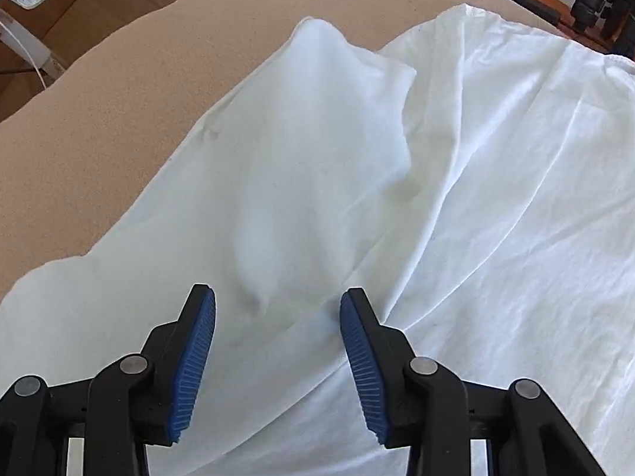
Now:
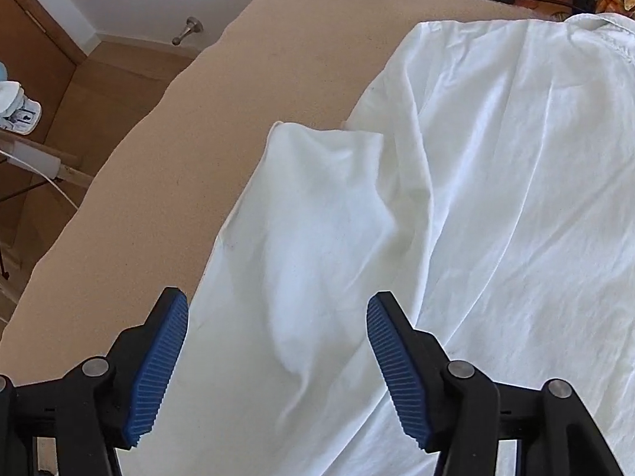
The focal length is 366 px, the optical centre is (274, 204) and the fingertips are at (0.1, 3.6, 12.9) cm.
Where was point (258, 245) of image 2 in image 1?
[249, 138]
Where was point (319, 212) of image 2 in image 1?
[331, 121]
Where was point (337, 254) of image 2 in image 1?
[333, 173]
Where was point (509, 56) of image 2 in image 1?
[545, 61]
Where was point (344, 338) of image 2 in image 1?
[322, 272]
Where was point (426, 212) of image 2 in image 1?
[447, 159]
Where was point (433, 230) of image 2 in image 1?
[449, 180]
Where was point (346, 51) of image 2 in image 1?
[383, 4]
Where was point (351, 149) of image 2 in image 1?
[382, 71]
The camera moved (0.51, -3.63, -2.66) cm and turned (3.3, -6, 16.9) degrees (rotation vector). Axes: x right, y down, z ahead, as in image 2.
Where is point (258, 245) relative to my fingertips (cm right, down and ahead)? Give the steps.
Same point in image 1: (249, 138)
Lens distortion: small
Without the rotation = (249, 138) rotated by (-3.3, 6, -16.9) degrees = (272, 164)
Parallax in y = 164 - 245 = -81 px
Pixels from centre = 164 - 204 = -40 px
Depth = (focal length * move down - pixels from centre * move ahead) / parallax = (366 * (-3.63) - (-40) * (-2.66)) / (-81) = (-1328.58 - 106.4) / (-81) = -1434.98 / (-81) = 17.7 cm
Right of the camera = (x - centre x) * depth / focal length = (258 - 274) * 17.7 / 366 = -0.8 cm
Down from the camera = (y - centre y) * depth / focal length = (245 - 204) * 17.7 / 366 = 2.0 cm
Offset = (right, down, depth) - fingertips = (-0.8, 2.0, 17.7) - (0.1, 3.6, 12.9) = (-0.9, -1.6, 4.8) cm
Is that point where the fingertips would close? no
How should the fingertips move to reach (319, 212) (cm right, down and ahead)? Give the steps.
Same point in image 1: (331, 121)
Lens distortion: small
Without the rotation = (331, 121) rotated by (-3.3, 6, -16.9) degrees = (346, 123)
Parallax in y = 123 - 212 = -89 px
Pixels from centre = 123 - 204 = -81 px
Depth = (focal length * move down - pixels from centre * move ahead) / parallax = (366 * (-3.63) - (-81) * (-2.66)) / (-89) = (-1328.58 - 215.46) / (-89) = -1544.04 / (-89) = 17.3 cm
Right of the camera = (x - centre x) * depth / focal length = (319 - 274) * 17.3 / 366 = 2.1 cm
Down from the camera = (y - centre y) * depth / focal length = (212 - 204) * 17.3 / 366 = 0.4 cm
Offset = (right, down, depth) - fingertips = (2.1, 0.4, 17.3) - (0.1, 3.6, 12.9) = (2.0, -3.2, 4.4) cm
Is that point where the fingertips would close? no
